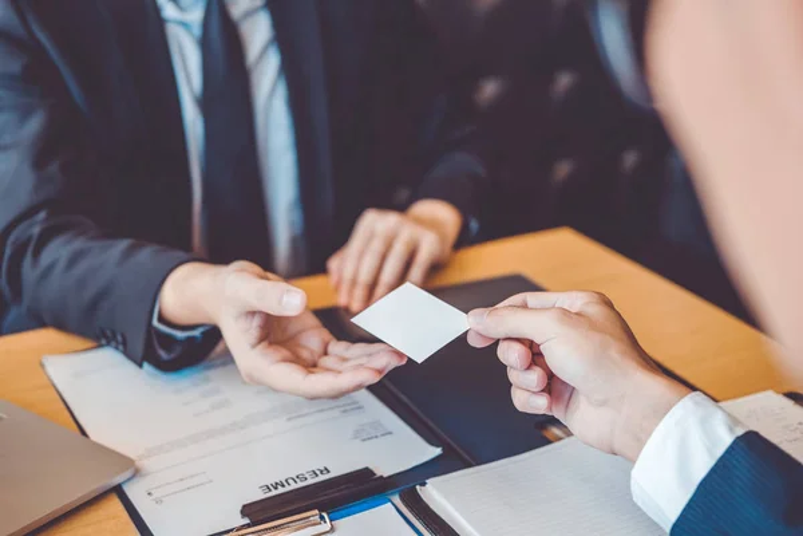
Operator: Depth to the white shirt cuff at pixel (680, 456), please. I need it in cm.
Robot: roughly 76.9 centimetres
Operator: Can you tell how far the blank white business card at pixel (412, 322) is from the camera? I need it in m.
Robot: roughly 0.869 metres
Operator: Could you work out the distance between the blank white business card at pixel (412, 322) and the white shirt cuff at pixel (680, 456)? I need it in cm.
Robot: roughly 20.3 centimetres
